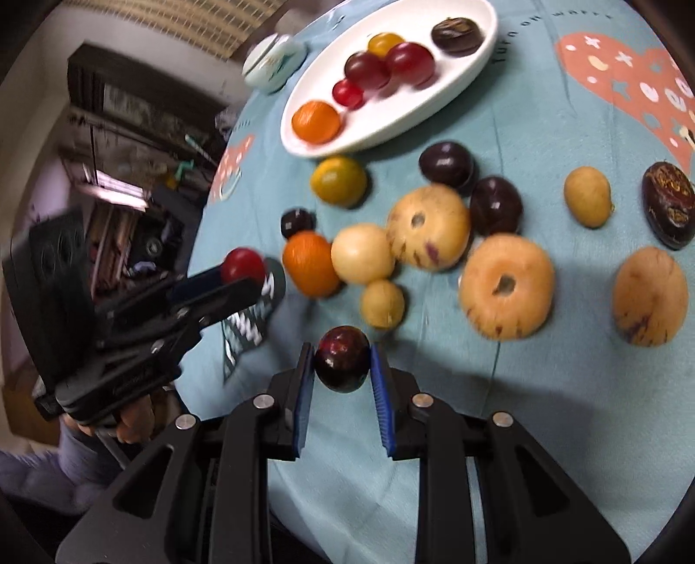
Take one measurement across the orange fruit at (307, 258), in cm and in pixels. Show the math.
Actual size ≈ 4.5 cm
Opposite edges: (301, 231), (317, 297)
Apparent size = sqrt((317 - 301)^2 + (297 - 231)^2) = 68 px
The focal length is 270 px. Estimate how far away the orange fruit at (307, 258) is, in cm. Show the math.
Distance from the camera = focal length * actual size / apparent size = 270 * 4.5 / 68 = 17.9 cm
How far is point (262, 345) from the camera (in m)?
0.234
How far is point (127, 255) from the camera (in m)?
3.348
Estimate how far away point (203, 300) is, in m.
0.134
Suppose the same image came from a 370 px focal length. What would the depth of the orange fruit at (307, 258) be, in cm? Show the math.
Distance from the camera = focal length * actual size / apparent size = 370 * 4.5 / 68 = 24.5 cm
